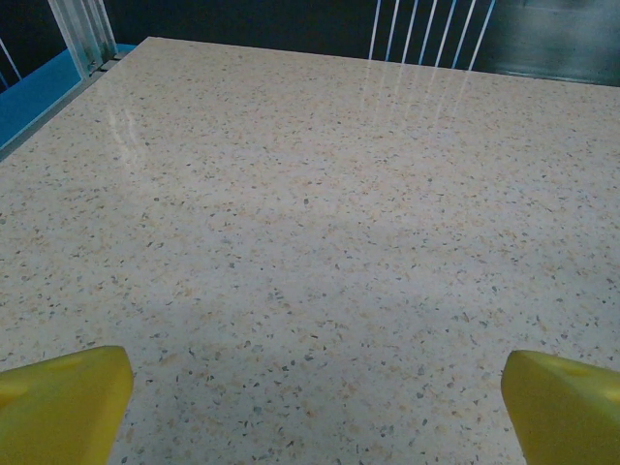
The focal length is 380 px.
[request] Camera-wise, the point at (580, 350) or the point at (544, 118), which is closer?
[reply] The point at (580, 350)
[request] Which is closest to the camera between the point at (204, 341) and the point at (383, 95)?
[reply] The point at (204, 341)
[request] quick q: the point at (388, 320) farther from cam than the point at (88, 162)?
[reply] No
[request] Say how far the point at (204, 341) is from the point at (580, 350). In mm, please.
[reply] 189 mm
